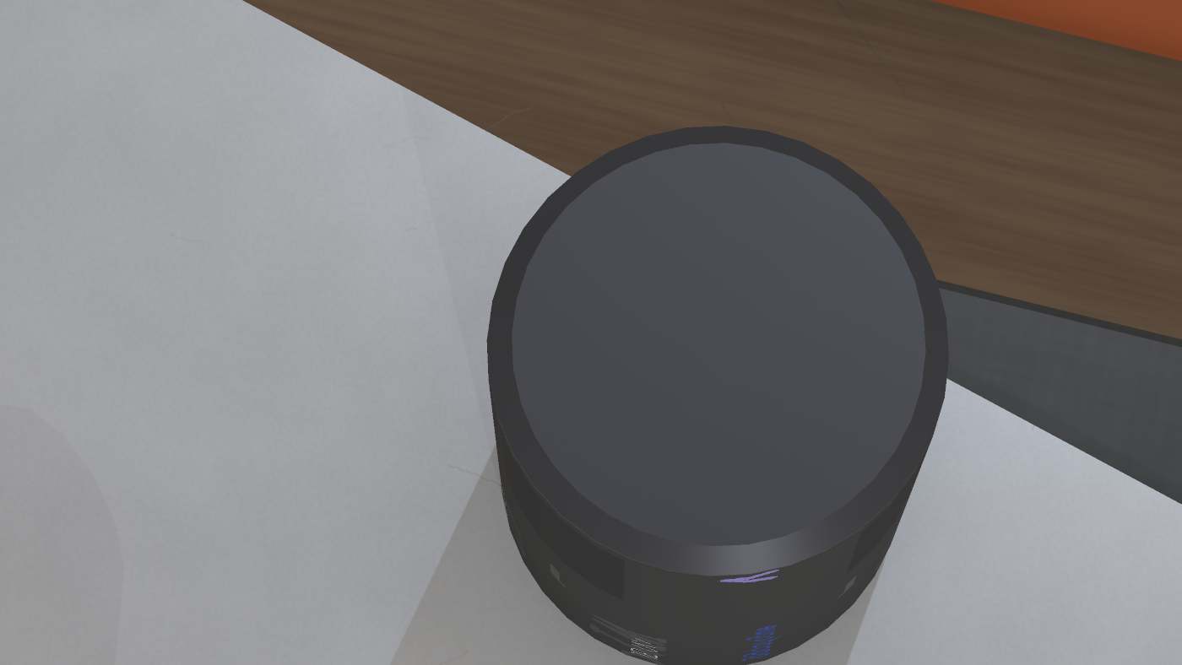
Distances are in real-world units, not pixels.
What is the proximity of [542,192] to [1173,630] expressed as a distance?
14.3 centimetres

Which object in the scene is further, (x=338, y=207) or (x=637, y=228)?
(x=338, y=207)

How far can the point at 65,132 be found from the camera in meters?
0.79

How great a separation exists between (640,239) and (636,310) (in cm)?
1.2

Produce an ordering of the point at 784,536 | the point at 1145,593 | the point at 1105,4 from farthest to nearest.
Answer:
1. the point at 1105,4
2. the point at 1145,593
3. the point at 784,536

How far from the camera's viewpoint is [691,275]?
0.67 m

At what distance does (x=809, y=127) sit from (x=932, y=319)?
972 millimetres

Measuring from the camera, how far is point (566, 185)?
67.3 centimetres

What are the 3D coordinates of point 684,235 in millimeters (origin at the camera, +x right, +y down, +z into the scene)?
(15, -16, 667)

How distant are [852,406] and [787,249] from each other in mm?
28

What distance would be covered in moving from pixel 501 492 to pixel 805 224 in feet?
0.41

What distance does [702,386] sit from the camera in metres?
0.66

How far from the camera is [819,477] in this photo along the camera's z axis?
658 millimetres

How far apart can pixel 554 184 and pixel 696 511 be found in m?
0.14

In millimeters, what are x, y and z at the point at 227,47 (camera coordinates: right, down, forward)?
(-69, -54, 789)

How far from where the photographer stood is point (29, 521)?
2.522 feet

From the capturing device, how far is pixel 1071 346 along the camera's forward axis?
2.554ft

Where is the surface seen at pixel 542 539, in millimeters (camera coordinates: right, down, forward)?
(-8, 35, 704)

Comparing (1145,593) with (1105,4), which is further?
(1105,4)

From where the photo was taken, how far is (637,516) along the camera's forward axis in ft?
2.15

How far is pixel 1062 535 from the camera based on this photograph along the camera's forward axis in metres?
0.77

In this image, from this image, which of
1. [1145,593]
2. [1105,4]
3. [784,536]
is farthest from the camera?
[1105,4]
